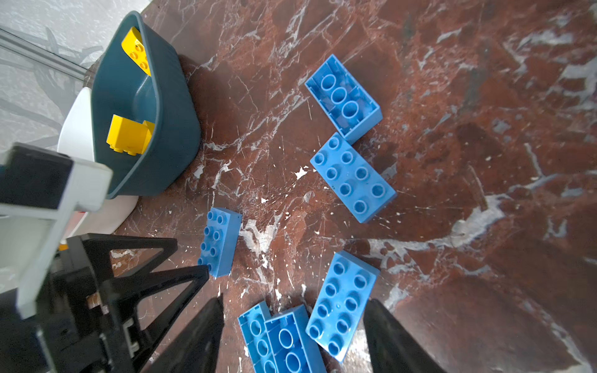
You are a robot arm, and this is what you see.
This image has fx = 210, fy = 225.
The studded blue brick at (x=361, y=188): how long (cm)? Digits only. 6.4
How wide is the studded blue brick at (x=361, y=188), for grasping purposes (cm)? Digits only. 3.1
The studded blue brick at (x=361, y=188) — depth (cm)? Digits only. 15.4
